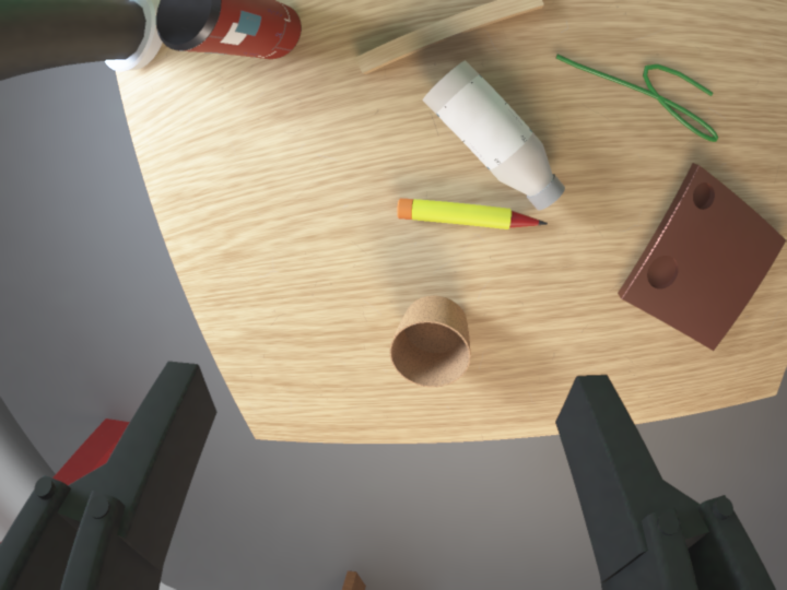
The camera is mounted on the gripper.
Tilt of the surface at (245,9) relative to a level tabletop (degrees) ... 90 deg
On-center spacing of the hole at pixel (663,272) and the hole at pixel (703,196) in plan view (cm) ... 8.2cm
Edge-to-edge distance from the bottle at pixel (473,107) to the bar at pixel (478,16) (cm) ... 2.5cm
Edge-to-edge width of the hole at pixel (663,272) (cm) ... 3.4cm
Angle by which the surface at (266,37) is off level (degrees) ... 90 deg
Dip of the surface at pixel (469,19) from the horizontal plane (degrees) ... 0 deg
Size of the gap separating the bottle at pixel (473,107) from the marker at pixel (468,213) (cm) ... 1.3cm
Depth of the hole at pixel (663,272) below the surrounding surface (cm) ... 0.6cm
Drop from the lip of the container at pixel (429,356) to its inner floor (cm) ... 4.9cm
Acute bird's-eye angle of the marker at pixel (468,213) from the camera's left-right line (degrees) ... 2 deg
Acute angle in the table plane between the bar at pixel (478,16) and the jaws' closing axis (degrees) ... 26 deg
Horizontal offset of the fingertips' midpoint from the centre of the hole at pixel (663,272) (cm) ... 21.6cm
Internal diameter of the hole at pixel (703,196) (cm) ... 2.5cm
